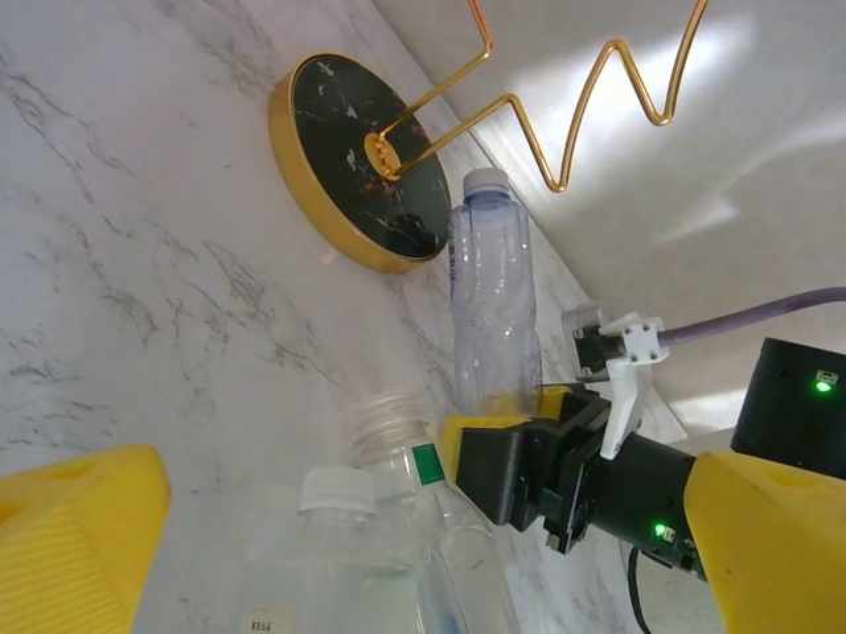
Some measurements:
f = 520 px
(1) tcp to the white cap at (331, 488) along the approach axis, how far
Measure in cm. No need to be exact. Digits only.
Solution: 8
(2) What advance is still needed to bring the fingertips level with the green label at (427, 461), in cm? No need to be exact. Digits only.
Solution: 12
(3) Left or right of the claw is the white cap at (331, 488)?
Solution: left
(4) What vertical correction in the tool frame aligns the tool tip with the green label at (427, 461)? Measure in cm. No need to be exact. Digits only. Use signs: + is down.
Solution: 11
